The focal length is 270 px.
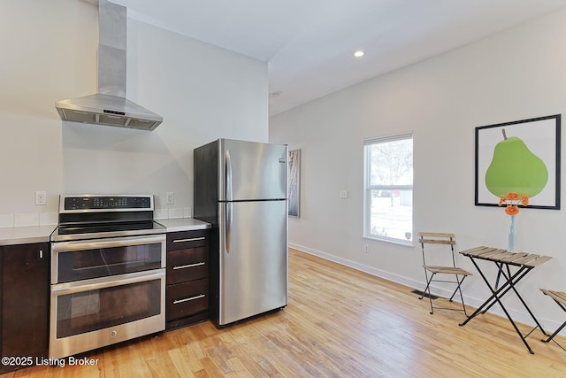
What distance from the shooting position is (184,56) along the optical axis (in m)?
3.05

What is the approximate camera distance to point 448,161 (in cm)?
331

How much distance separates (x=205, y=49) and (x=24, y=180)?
2202 mm

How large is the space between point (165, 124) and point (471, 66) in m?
3.48

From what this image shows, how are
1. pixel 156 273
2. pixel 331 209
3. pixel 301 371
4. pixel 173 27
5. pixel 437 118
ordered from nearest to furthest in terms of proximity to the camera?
pixel 301 371 → pixel 156 273 → pixel 173 27 → pixel 437 118 → pixel 331 209

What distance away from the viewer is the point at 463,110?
3164 millimetres

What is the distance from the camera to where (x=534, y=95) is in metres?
2.65

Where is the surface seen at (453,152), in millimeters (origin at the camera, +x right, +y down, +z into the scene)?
(2042, -435, 3271)

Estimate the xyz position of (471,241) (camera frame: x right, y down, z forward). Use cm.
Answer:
(215, 59, 310)

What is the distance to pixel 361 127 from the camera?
14.3ft

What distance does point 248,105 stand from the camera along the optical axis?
3510mm

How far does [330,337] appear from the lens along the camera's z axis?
2410 millimetres

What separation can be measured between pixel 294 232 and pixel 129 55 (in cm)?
426

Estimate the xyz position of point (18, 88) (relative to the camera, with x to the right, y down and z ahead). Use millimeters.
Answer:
(-2229, -841, 2295)

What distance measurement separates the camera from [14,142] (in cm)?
228

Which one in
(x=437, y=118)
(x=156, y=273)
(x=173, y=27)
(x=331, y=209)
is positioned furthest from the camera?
(x=331, y=209)

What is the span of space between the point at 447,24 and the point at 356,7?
999mm

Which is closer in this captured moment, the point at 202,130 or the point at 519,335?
the point at 519,335

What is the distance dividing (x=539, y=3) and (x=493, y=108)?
0.93 metres

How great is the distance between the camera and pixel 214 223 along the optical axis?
8.54ft

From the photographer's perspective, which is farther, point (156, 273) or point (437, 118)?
point (437, 118)

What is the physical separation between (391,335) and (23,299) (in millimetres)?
2887

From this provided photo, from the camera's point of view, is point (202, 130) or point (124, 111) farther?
point (202, 130)
